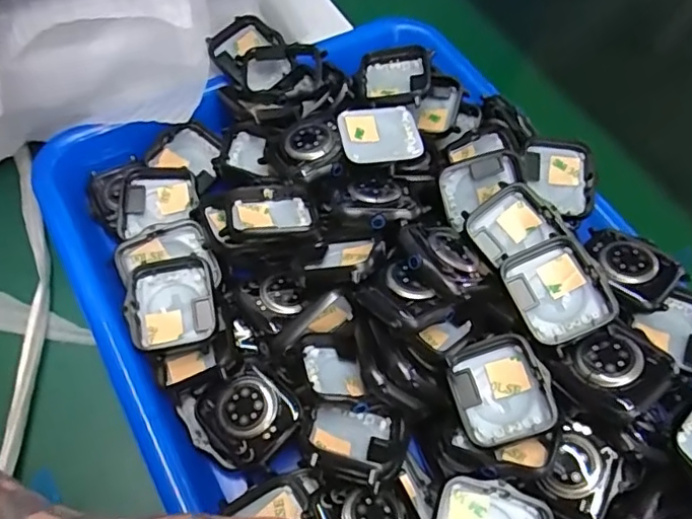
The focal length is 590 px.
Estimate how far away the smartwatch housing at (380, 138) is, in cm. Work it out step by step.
Edges: (340, 139), (419, 131)
Physical size ≈ 3.9 cm
Size in pixels = √((419 - 340)² + (139 - 131)²) = 79 px
Depth = focal length × physical size / size in pixels = 590 × 3.9 / 79 = 29.1 cm
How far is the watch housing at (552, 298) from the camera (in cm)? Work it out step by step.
Edges: (539, 243), (585, 335)
Physical size ≈ 4.4 cm
Size in pixels = √((585 - 539)² + (335 - 243)²) = 103 px
Depth = focal length × physical size / size in pixels = 590 × 4.4 / 103 = 25.2 cm
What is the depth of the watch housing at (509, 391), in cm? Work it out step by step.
Edges: (486, 339), (520, 440)
Physical size ≈ 4.3 cm
Size in pixels = √((520 - 486)² + (440 - 339)²) = 107 px
Depth = focal length × physical size / size in pixels = 590 × 4.3 / 107 = 23.7 cm
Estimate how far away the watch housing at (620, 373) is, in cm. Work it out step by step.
Edges: (559, 348), (642, 413)
Physical size ≈ 4.2 cm
Size in pixels = √((642 - 559)² + (413 - 348)²) = 105 px
Depth = focal length × physical size / size in pixels = 590 × 4.2 / 105 = 23.6 cm
